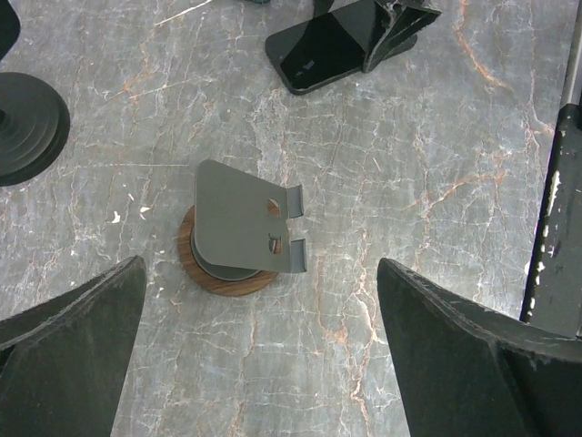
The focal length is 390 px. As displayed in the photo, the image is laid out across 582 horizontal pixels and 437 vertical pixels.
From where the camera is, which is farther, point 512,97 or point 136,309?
point 512,97

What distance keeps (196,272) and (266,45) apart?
0.237 metres

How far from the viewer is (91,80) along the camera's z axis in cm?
37.5

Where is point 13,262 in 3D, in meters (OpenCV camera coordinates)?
(-0.236, 0.038, 0.319)

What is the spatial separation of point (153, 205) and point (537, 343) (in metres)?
0.317

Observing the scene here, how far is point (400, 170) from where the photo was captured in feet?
1.202

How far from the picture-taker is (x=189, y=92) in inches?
14.85

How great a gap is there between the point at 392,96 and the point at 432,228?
0.441ft

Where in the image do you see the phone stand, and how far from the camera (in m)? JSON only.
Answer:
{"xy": [244, 227], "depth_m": 0.265}

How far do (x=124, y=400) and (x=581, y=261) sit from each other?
0.397 m

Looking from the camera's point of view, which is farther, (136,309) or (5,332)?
(136,309)

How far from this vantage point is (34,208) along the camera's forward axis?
1.094ft

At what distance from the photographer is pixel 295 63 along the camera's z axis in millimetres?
388

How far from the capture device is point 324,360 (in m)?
0.313

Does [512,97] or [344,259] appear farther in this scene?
[512,97]

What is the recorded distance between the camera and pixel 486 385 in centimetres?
7.9

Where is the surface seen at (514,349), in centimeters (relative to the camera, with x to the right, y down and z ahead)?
(3.9, 2.3, 7.1)

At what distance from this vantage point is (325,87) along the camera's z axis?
0.388 metres
